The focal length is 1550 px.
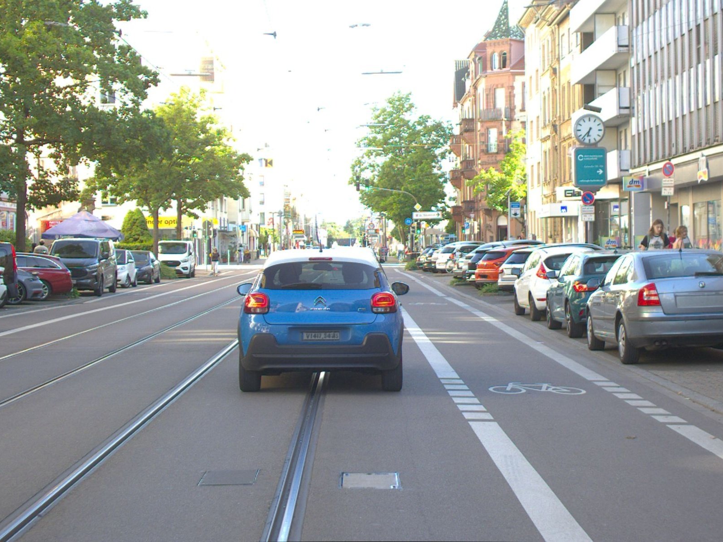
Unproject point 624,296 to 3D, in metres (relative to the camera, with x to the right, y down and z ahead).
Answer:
(3.51, 0.35, 20.64)

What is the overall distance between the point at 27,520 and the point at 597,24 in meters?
72.7

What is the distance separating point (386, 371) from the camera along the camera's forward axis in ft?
49.8

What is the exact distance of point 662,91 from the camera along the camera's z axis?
6385 cm

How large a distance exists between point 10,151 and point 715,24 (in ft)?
80.3

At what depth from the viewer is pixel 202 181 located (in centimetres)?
7849

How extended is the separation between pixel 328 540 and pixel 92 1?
4649 cm

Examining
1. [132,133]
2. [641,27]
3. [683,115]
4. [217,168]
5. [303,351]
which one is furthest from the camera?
[217,168]

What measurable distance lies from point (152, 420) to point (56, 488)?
3847mm

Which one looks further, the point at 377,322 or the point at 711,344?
the point at 711,344

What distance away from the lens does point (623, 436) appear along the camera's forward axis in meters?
12.8

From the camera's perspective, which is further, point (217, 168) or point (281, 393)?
point (217, 168)

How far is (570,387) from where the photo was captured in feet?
55.5

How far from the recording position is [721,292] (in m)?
18.9

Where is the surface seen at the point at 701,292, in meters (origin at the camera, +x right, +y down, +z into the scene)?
(4.17, 0.26, 18.97)

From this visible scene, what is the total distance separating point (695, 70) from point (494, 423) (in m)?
46.2

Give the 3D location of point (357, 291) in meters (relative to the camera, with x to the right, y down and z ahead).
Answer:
(-0.04, 0.20, 15.19)

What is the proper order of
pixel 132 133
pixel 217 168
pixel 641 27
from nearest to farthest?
pixel 132 133, pixel 641 27, pixel 217 168

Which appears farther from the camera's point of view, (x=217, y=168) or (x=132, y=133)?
(x=217, y=168)

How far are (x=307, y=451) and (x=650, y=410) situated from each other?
4532 mm

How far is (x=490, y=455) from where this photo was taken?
11.4m

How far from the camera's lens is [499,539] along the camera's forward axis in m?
8.13

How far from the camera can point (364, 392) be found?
16060mm
